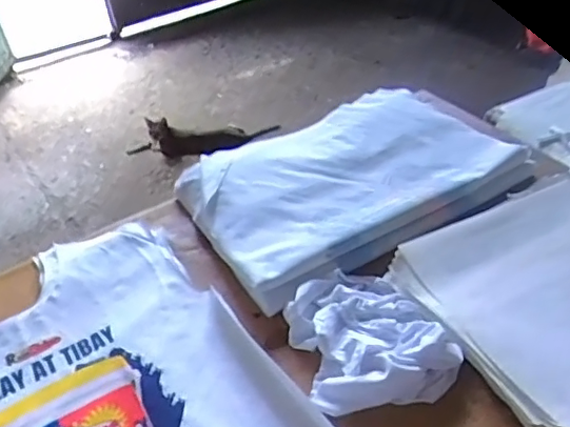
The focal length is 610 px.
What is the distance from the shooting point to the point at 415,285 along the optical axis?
86.8 centimetres

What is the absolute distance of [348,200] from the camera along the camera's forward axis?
3.317 ft

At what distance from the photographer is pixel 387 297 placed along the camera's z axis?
873 millimetres

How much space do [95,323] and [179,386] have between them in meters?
0.181

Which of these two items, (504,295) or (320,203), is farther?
(320,203)

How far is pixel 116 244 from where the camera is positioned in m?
1.019

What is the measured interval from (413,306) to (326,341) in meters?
0.137

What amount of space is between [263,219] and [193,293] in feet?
0.569

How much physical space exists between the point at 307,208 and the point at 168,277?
250mm

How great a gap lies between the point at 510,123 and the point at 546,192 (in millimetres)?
310

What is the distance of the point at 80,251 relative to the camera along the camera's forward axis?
1.013 metres

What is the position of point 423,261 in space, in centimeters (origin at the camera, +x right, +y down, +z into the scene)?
(20.4, 7.1, 89.8)

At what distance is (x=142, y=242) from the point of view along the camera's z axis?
1012 mm

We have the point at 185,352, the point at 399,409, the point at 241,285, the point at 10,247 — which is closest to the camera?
the point at 399,409

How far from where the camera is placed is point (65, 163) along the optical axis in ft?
9.097

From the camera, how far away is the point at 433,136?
3.765 ft

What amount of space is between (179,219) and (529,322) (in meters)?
0.591

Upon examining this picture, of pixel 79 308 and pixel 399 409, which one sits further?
pixel 79 308

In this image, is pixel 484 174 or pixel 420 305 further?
pixel 484 174

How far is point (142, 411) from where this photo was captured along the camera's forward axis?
0.780m

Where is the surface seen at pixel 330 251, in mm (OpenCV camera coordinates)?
(68, 58, 917)

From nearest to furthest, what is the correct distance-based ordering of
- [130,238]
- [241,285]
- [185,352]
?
[185,352]
[241,285]
[130,238]

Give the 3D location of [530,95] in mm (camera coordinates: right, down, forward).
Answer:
(555, -268, 1372)
